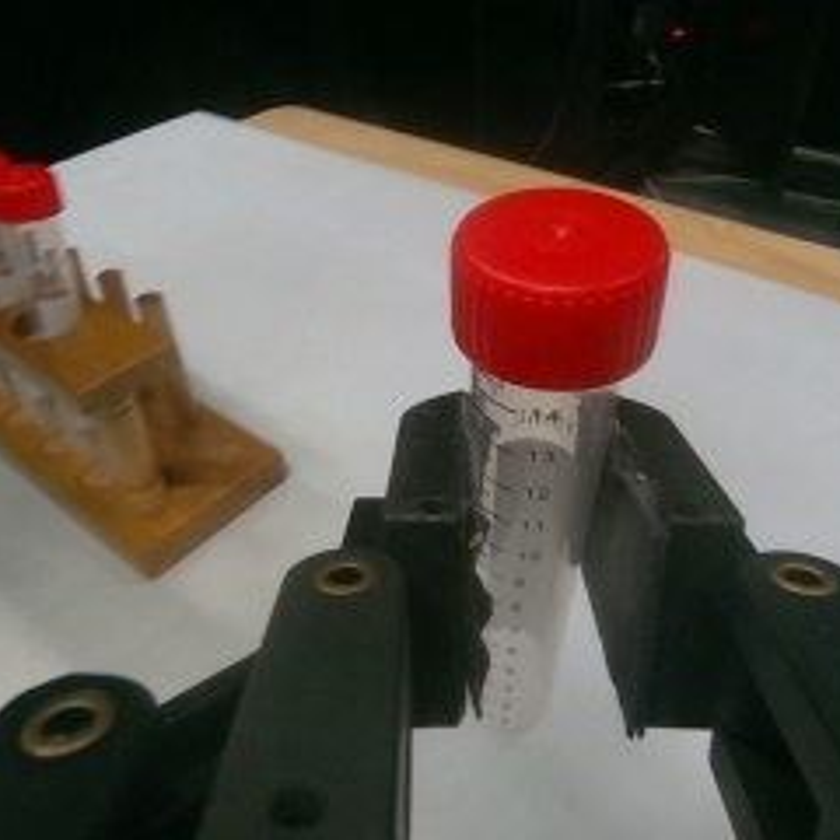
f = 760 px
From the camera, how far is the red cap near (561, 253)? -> It's 58 mm away.
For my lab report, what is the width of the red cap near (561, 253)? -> 16 mm
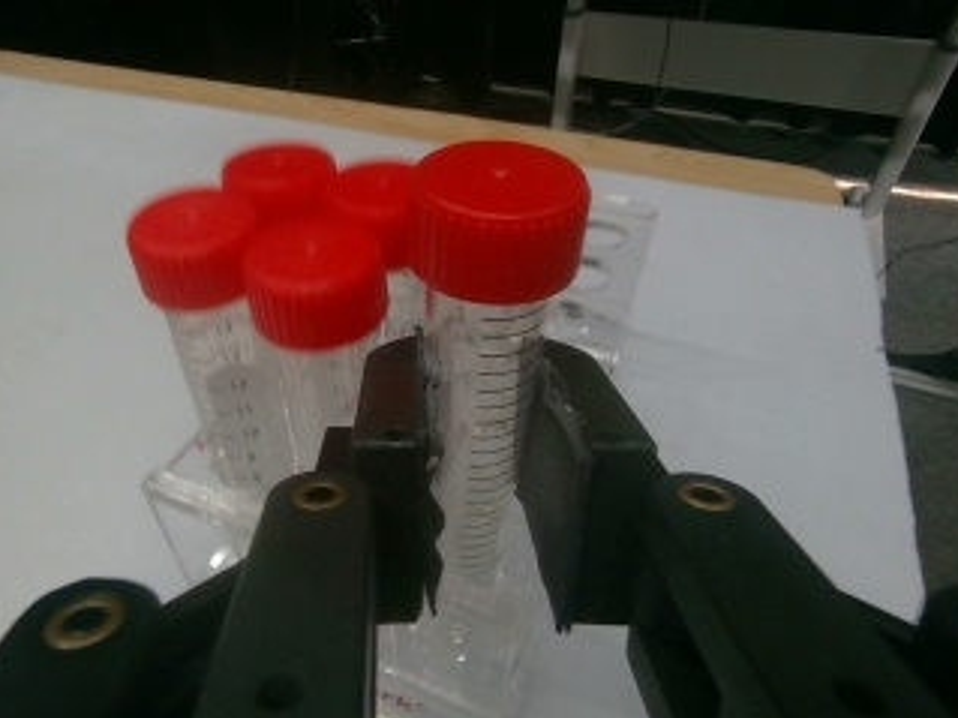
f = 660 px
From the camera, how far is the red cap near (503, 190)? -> It's 67 mm away.
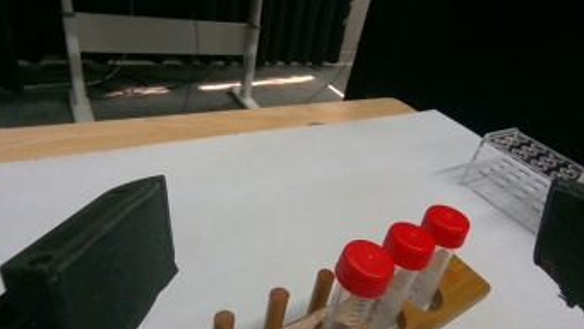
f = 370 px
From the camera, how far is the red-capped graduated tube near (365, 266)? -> It's 135 mm away.
